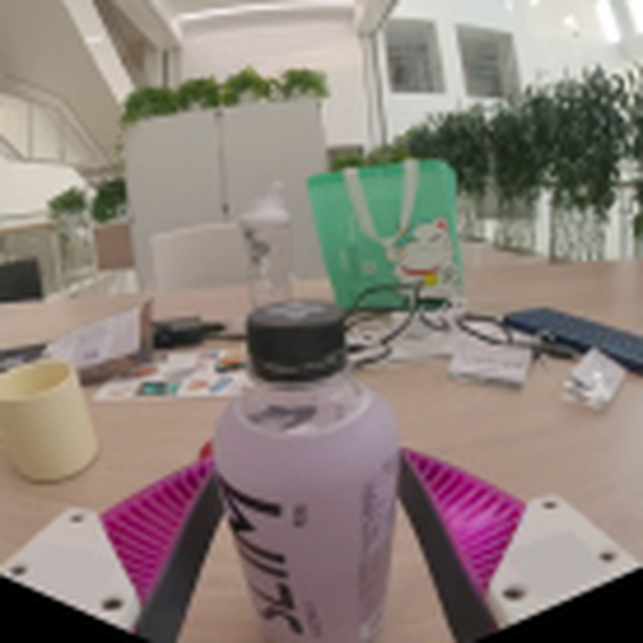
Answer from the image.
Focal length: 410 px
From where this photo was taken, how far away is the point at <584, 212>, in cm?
253.6 cm
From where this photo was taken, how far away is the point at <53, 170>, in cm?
465.1 cm
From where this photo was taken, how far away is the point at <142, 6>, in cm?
489.1 cm
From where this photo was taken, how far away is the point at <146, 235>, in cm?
294.2 cm
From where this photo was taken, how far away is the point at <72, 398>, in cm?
29.2 cm
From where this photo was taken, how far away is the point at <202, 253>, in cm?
112.0 cm
